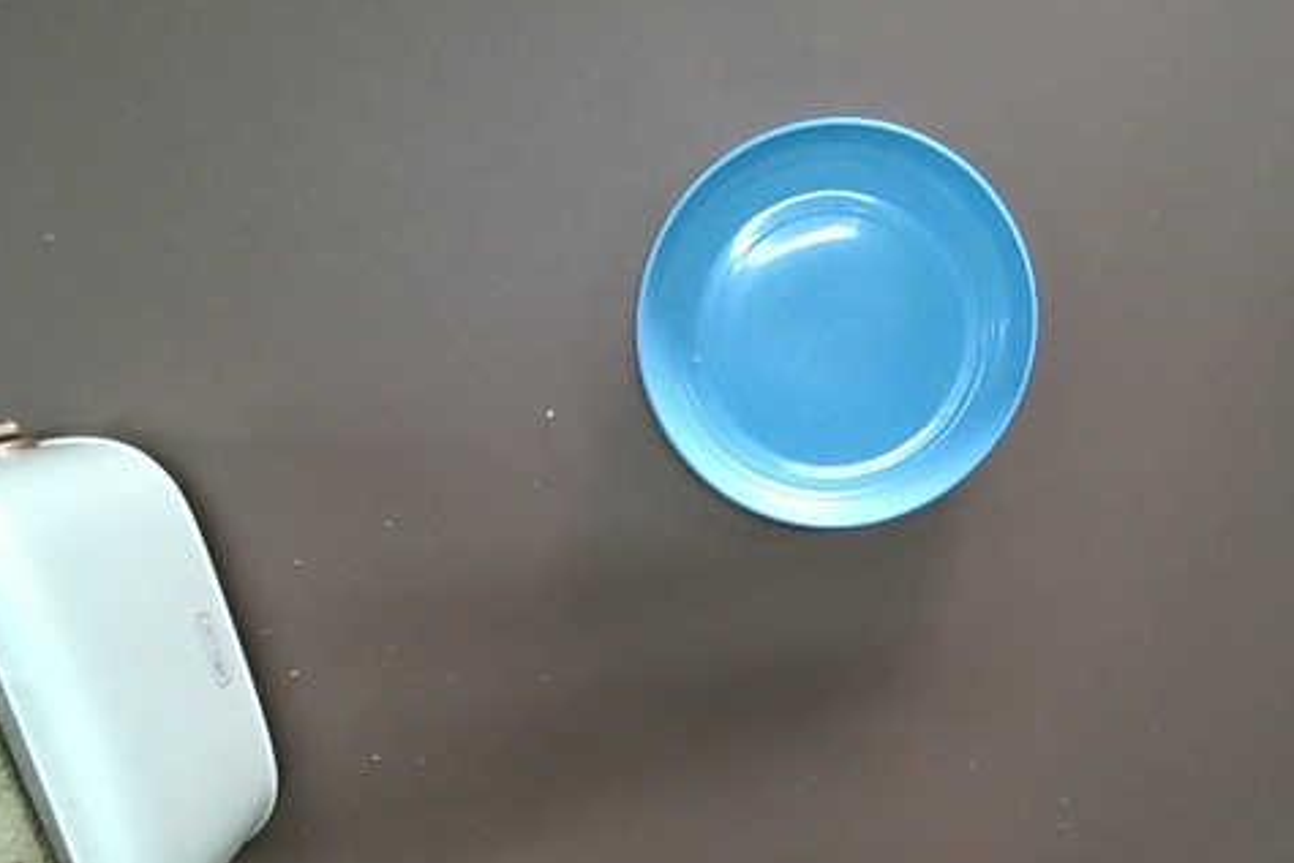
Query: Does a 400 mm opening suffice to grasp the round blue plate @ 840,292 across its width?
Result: Yes
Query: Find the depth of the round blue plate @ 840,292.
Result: 53.3 cm
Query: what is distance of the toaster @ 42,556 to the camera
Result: 41.3 cm
